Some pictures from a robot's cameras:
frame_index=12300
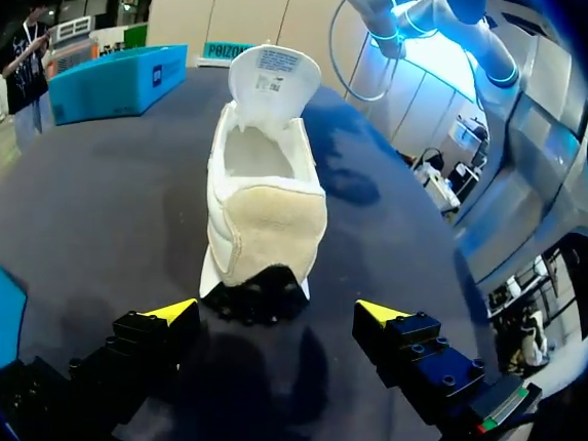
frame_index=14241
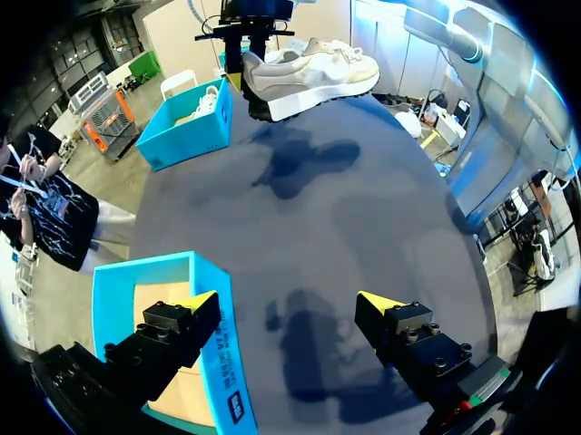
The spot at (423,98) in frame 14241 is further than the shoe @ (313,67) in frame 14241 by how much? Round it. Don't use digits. One hundred seventy centimetres
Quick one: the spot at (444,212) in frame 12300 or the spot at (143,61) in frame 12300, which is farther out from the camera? The spot at (444,212) in frame 12300
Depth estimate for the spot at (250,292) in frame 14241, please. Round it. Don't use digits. Thirty-five centimetres
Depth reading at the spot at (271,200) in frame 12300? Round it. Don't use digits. Ten centimetres
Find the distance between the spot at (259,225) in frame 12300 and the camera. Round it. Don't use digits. Eleven centimetres
